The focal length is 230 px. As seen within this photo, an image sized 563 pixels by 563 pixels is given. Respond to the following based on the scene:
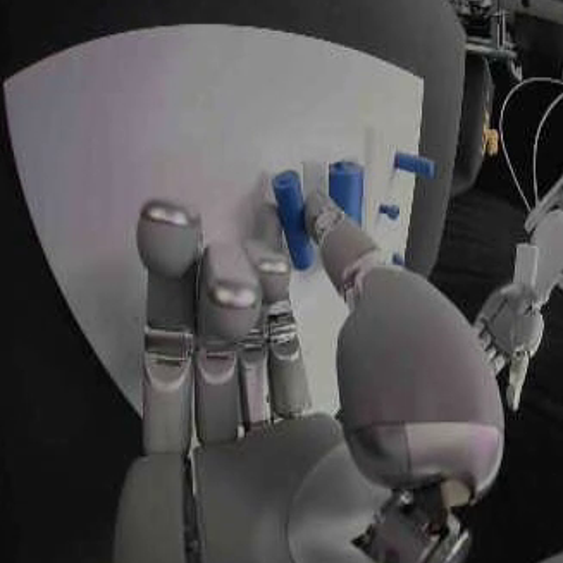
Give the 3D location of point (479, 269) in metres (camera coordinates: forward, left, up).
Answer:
(1.178, -1.310, 0.065)

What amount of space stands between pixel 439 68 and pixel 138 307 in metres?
0.464

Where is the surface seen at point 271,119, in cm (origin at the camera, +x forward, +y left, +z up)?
(11.8, 0.7, 7.2)

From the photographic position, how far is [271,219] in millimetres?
141

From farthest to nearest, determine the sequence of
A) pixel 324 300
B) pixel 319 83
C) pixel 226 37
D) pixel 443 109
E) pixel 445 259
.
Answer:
pixel 445 259, pixel 443 109, pixel 324 300, pixel 319 83, pixel 226 37

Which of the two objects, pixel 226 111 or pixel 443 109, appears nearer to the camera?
pixel 226 111

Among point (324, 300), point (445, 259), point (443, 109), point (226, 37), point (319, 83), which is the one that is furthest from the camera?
point (445, 259)

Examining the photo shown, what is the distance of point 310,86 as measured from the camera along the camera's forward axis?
0.125 metres

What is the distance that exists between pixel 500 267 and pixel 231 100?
1860 mm

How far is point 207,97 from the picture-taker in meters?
0.093

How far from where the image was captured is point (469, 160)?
94.1cm

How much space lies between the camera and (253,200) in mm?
129

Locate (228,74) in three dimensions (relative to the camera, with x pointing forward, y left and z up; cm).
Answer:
(9.4, 2.8, 8.0)

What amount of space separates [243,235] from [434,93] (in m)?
0.369

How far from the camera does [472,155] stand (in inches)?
36.30

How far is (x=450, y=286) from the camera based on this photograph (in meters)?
1.125

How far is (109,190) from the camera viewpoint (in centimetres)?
8.0

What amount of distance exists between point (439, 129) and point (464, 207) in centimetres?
206.2

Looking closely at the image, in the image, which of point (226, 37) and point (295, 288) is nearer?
point (226, 37)

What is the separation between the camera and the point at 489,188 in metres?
2.012

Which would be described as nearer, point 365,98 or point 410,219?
point 365,98
